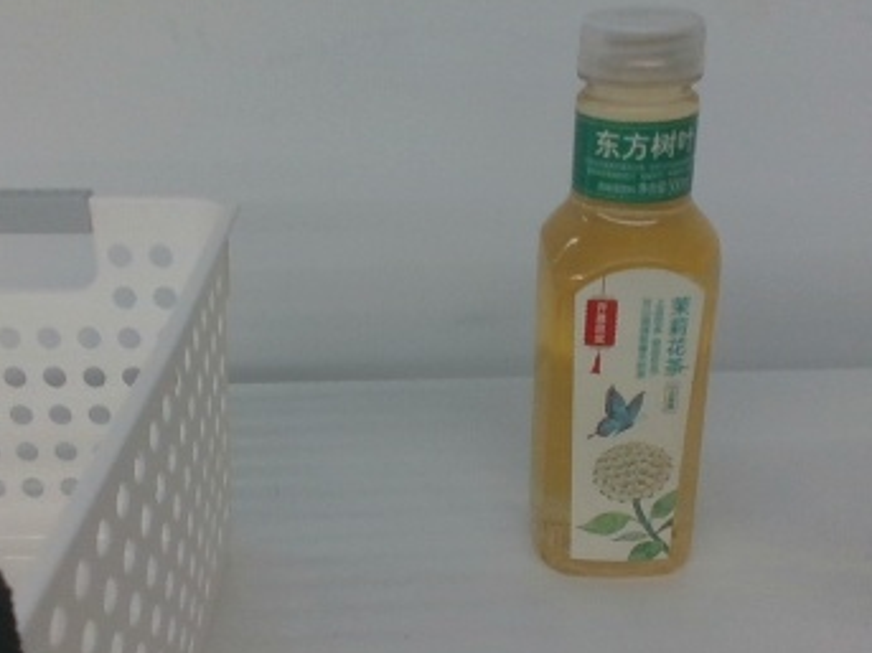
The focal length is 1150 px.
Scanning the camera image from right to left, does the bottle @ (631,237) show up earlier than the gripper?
Yes

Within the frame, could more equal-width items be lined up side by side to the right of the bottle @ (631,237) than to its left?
No

